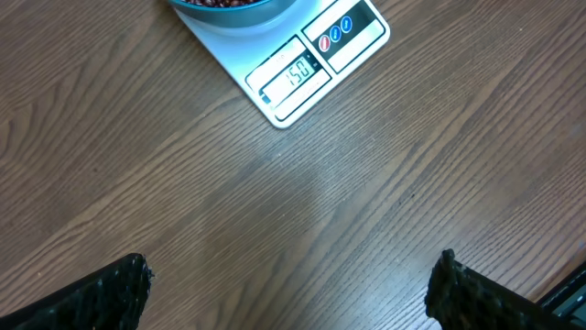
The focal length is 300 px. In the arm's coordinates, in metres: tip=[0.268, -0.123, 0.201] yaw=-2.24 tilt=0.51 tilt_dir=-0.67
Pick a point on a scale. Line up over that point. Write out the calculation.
Scale: pixel (315, 63)
Spot straight below the gripper: (292, 209)
Gap right in the image ≈ 0.021 m
Gap up in the image ≈ 0.144 m
Image right, in the arm's axes = (cos(yaw), sin(yaw)) = (cos(-2.24), sin(-2.24)) = (-0.620, -0.784)
Image up, in the arm's axes = (-sin(yaw), cos(yaw)) = (0.784, -0.620)
Move = gap right × image right + gap up × image up = 0.021 × (-0.620, -0.784) + 0.144 × (0.784, -0.620) = (0.100, -0.106) m
New position = tip + move = (0.268, -0.123) + (0.100, -0.106) = (0.368, -0.229) m
Distance to move = √(0.100² + (-0.106)²) = 0.146 m
Lined up before moving (within 0.02 m)? 0.146 ≥ 0.02, so no
